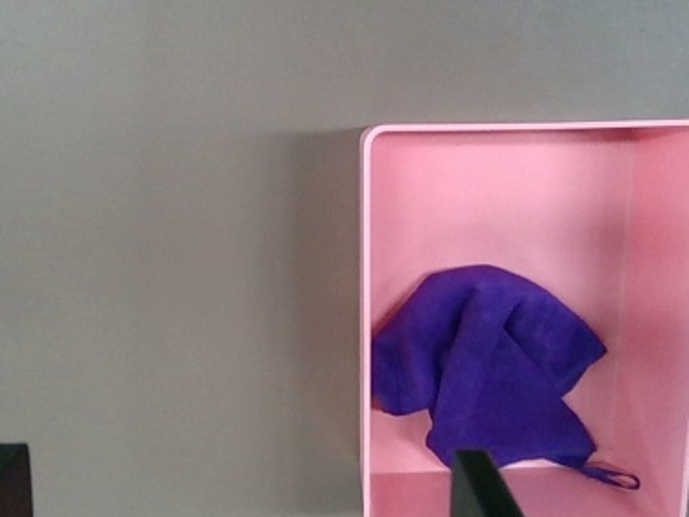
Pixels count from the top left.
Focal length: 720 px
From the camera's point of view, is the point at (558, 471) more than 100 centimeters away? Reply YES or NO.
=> NO
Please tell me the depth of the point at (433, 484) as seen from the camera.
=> 63.8 centimeters
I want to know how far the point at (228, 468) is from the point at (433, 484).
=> 17.8 centimeters
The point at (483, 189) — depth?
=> 58.6 centimeters
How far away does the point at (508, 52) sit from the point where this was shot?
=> 56.0 centimeters
